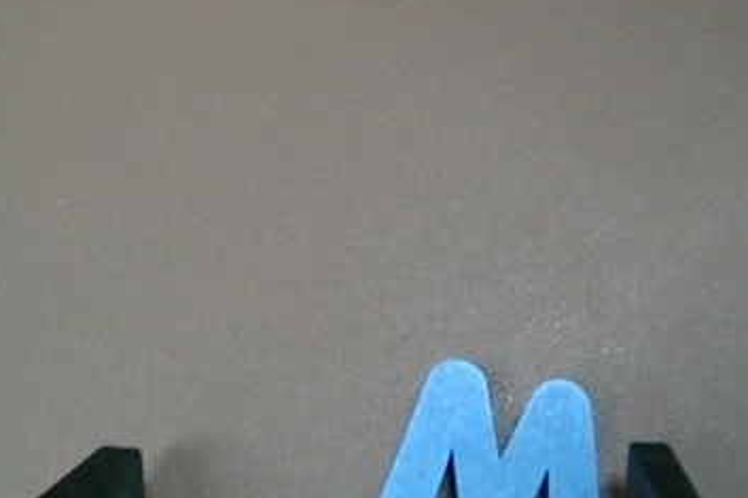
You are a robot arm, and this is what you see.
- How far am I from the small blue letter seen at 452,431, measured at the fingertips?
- 1.1 in.
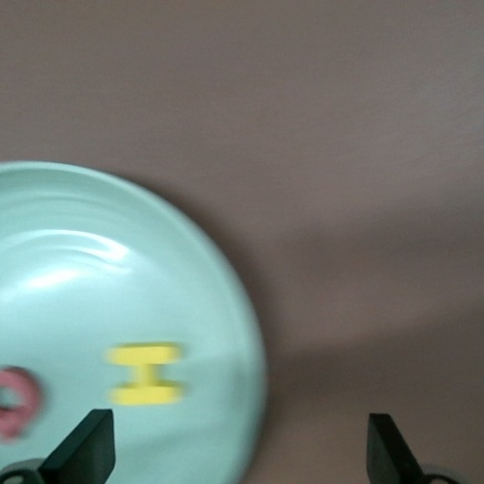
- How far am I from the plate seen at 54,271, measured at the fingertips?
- 5.0 in.
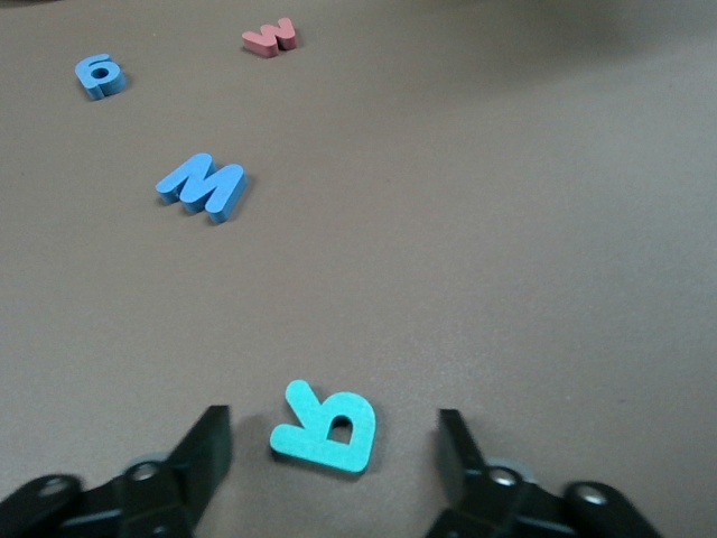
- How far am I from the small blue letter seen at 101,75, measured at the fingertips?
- 10.2 in.
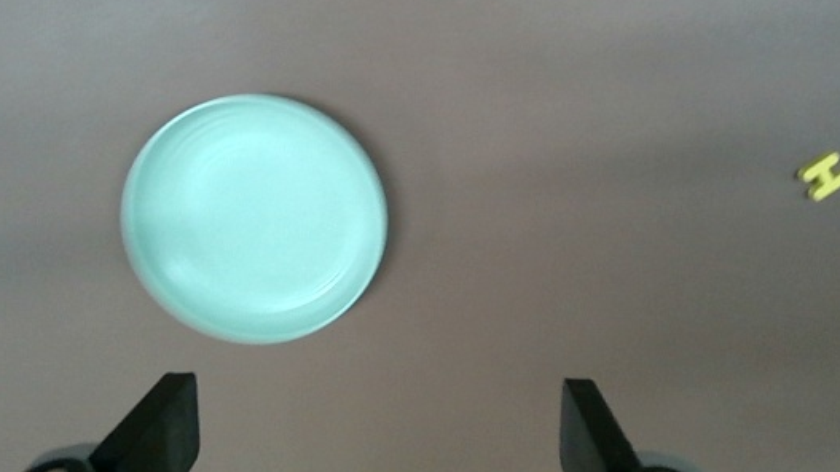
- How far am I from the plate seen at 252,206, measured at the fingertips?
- 14.1 in.
